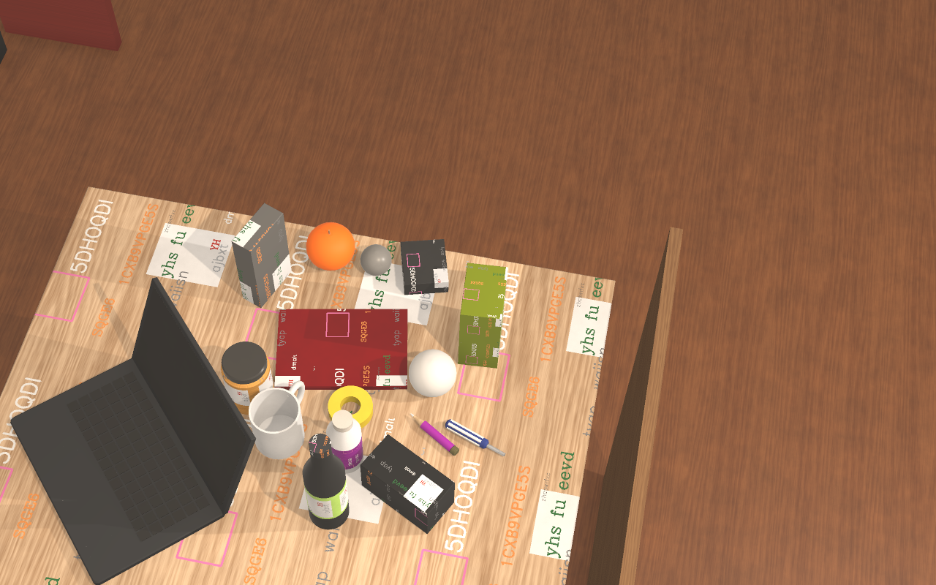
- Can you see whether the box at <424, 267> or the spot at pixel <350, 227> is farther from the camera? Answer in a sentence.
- Between the box at <424, 267> and the spot at pixel <350, 227>, the object deeper in the scene is the spot at pixel <350, 227>.
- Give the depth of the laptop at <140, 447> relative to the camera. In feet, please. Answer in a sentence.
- The image puts the laptop at <140, 447> at a depth of 7.0 ft.
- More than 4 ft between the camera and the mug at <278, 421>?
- Yes
